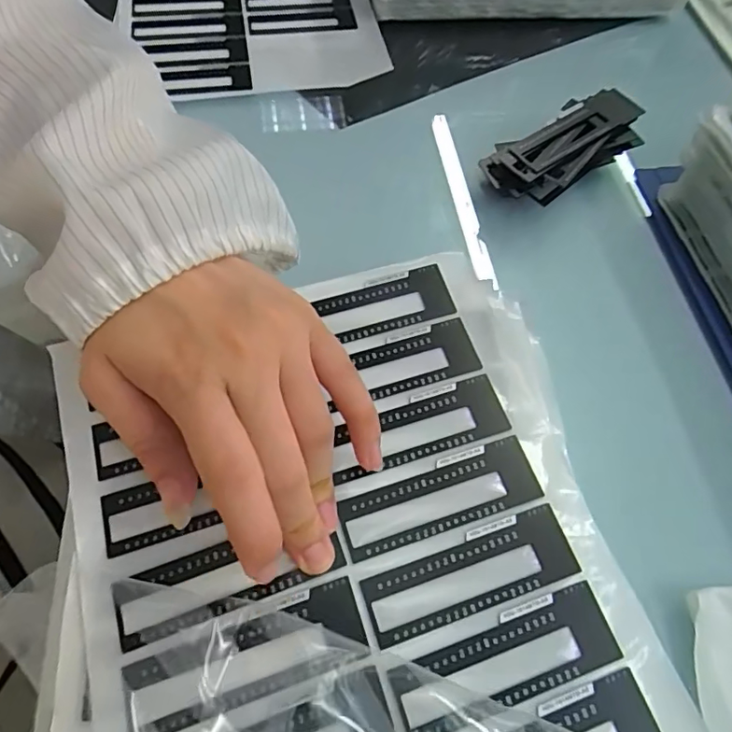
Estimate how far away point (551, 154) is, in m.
0.33
